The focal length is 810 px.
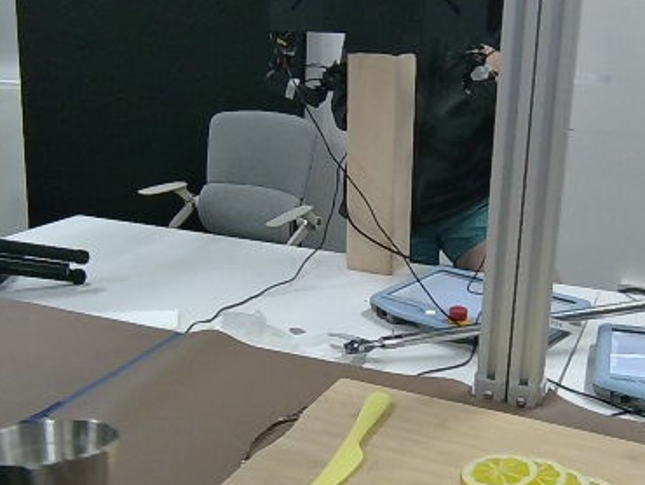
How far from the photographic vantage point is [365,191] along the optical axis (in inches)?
58.42

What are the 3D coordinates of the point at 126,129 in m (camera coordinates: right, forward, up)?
(-0.717, 3.032, 0.410)

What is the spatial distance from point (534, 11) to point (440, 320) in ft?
2.010

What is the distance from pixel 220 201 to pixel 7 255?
1395 mm

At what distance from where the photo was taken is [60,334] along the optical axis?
0.964 m

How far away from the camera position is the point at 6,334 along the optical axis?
965 millimetres

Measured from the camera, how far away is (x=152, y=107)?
9.737 feet

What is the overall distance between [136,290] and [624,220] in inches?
68.28

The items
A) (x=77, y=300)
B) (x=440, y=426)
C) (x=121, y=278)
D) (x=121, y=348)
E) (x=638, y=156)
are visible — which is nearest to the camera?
(x=440, y=426)

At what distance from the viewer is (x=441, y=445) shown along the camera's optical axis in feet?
2.218

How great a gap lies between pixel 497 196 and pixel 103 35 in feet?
8.298

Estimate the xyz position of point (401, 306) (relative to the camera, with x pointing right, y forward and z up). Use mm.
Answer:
(125, 1260, -100)

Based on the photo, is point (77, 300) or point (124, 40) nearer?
point (77, 300)

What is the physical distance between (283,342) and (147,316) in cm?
32.1

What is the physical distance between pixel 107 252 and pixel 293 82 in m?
0.500

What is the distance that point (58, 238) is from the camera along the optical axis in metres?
1.721

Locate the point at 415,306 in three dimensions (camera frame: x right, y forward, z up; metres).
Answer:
(0.146, 1.256, -0.100)

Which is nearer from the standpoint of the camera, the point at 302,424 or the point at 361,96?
the point at 302,424

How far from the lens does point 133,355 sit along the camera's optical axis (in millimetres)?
903

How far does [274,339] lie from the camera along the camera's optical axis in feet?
3.478

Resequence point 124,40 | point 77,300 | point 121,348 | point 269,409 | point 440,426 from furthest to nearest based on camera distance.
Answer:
point 124,40, point 77,300, point 121,348, point 269,409, point 440,426

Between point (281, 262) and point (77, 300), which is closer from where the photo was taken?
point (77, 300)

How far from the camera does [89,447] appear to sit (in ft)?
1.034
